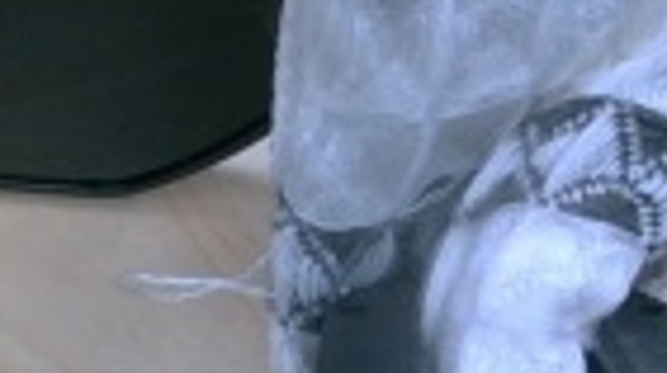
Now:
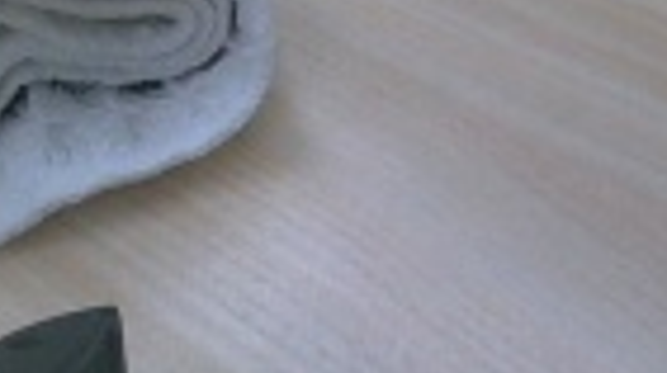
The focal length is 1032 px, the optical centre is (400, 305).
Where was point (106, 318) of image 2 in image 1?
on the gripper
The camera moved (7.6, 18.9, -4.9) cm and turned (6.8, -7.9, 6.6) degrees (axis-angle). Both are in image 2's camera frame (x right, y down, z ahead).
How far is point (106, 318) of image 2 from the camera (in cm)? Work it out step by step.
In image 1: it moves with the camera, so can't triangulate
Depth: about 9.3 cm
